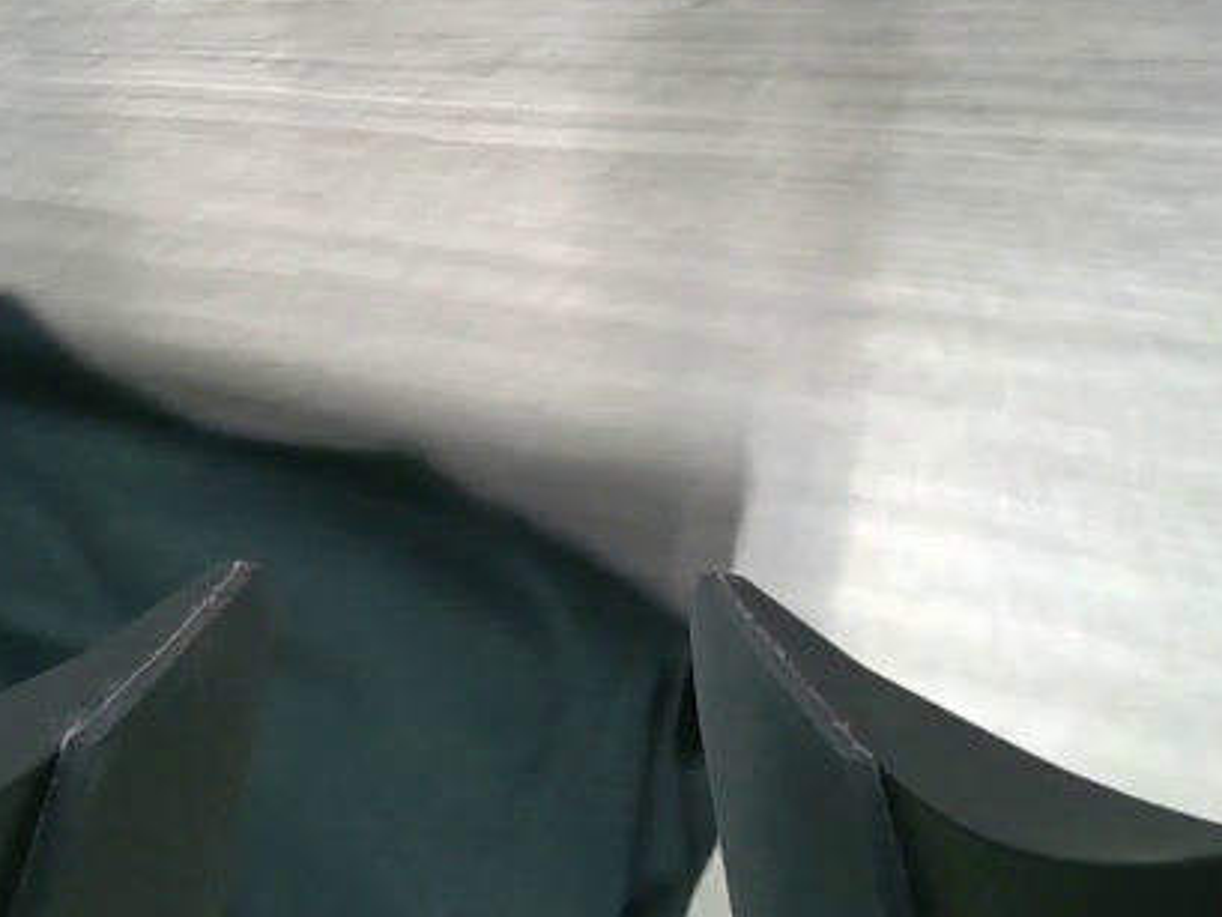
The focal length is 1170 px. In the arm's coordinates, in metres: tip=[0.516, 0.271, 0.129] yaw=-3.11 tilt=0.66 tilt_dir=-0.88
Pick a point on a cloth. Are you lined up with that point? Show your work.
Cloth: at (479, 828)
Spot straight below the gripper: (708, 355)
Offset right in the image ≈ -0.043 m
Offset up in the image ≈ -0.121 m
Image right, in the arm's axes = (cos(yaw), sin(yaw)) = (cos(-3.11), sin(-3.11)) = (-1.000, -0.032)
Image up, in the arm's axes = (-sin(yaw), cos(yaw)) = (0.032, -1.000)
Move = offset right × image right + offset up × image up = -0.043 × (-1.000, -0.032) + (-0.121) × (0.032, -1.000) = (0.039, 0.122) m
New position = tip + move = (0.516, 0.271) + (0.039, 0.122) = (0.555, 0.393) m
Distance to move = √(0.039² + 0.122²) = 0.128 m
Lined up (within 0.02 m)? 0.128 ≥ 0.02, so no
